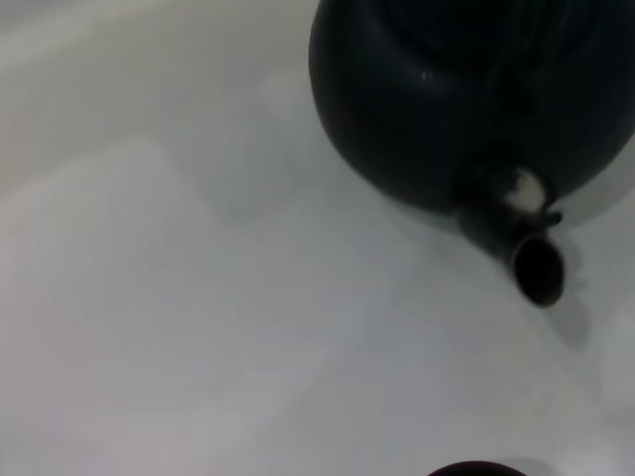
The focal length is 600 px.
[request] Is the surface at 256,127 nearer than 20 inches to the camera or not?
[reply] Yes
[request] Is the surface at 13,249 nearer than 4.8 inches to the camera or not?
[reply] No
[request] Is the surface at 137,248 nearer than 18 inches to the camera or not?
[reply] Yes
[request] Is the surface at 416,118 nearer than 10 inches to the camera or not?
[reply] Yes
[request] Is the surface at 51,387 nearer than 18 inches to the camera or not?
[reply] Yes
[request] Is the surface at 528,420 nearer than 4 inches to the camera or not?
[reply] No
